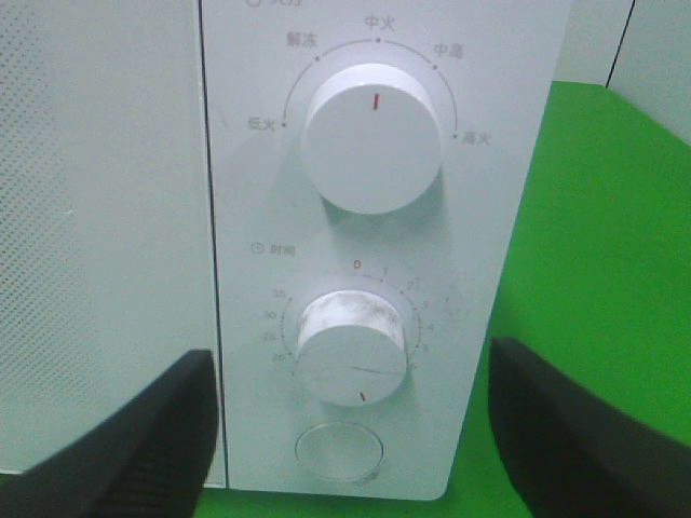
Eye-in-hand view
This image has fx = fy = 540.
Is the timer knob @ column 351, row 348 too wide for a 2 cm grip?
Yes
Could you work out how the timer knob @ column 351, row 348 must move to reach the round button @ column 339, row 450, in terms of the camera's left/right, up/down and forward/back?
0.4 cm left, 5.0 cm down, 4.7 cm forward
